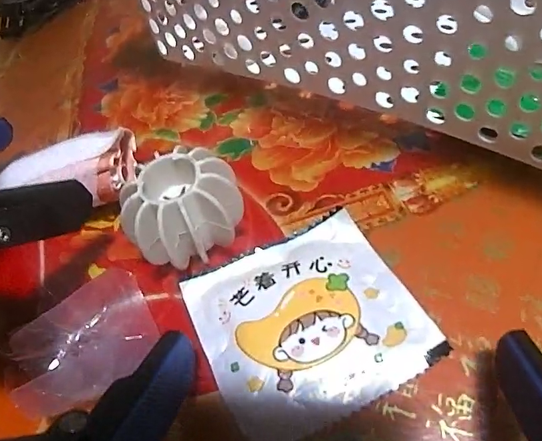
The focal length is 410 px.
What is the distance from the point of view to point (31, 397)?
11.3 centimetres

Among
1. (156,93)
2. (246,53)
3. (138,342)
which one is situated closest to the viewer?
(138,342)

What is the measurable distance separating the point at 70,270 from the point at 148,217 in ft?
0.20

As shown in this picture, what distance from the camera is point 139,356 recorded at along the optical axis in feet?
0.41

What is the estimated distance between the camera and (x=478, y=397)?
0.11 m

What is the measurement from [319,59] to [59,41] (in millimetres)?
292

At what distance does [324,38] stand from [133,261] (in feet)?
0.38

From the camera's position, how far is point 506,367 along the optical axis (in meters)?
0.09

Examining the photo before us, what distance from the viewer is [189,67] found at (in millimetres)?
243

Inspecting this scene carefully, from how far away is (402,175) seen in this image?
164 millimetres

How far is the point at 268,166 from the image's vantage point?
0.18 metres

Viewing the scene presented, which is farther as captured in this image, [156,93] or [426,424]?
[156,93]

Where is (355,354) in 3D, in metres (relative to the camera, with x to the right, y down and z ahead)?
(0.023, 0.038, 0.110)

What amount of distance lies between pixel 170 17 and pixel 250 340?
16.7 centimetres

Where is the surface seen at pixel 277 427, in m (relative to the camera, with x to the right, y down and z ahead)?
(0.000, 0.058, 0.106)

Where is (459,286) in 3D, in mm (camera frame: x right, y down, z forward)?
(65, 23, 130)

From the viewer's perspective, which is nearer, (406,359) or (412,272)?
(406,359)

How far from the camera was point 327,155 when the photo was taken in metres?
0.18

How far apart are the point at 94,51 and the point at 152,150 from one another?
15.6 centimetres

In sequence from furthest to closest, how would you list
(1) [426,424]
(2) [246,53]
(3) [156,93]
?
(3) [156,93] > (2) [246,53] > (1) [426,424]

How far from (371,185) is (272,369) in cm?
8.7

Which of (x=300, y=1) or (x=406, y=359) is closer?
(x=406, y=359)

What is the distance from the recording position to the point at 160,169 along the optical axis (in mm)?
137
